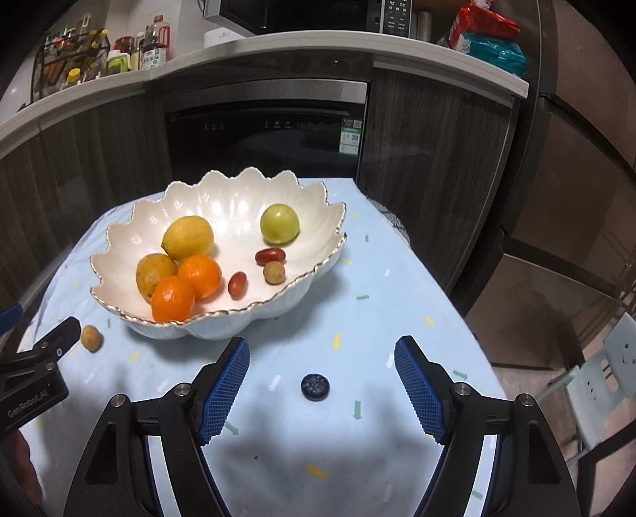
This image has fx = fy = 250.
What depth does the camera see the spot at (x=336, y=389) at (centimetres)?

Around 17.2 centimetres

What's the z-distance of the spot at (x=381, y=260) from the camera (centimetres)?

Around 28.9 centimetres

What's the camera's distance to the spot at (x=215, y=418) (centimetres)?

Around 6.8 centimetres

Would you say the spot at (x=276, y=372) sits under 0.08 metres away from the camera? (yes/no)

No

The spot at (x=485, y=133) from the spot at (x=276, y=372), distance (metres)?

Around 0.571 metres

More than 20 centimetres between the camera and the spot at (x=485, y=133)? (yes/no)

Yes

